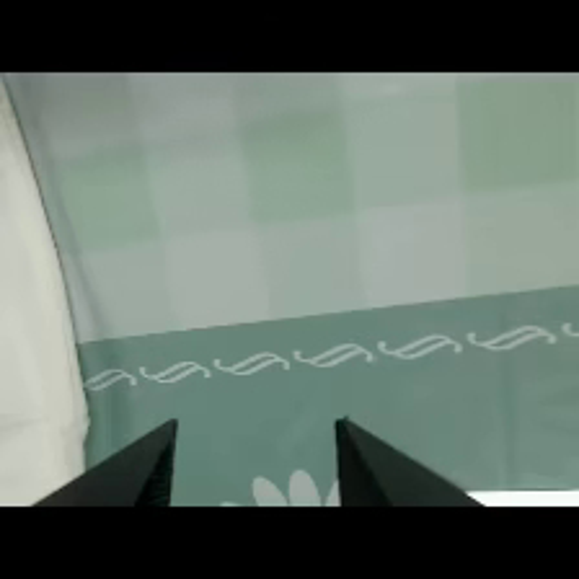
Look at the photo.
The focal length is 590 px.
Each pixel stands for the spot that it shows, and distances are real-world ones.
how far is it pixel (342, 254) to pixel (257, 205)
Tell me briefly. Straight line: 1.6 inches.
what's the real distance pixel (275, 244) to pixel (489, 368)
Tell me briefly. I'd say 4.1 inches.
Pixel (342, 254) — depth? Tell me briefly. Estimated at 9.6 inches.
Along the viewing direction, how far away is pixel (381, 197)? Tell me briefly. Its depth is about 9.2 inches.
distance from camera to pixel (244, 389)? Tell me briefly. 10.6 inches or so.
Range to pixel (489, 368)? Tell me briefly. Looks like 9.8 inches.
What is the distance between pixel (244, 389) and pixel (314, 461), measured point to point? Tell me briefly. Estimated: 1.9 inches.
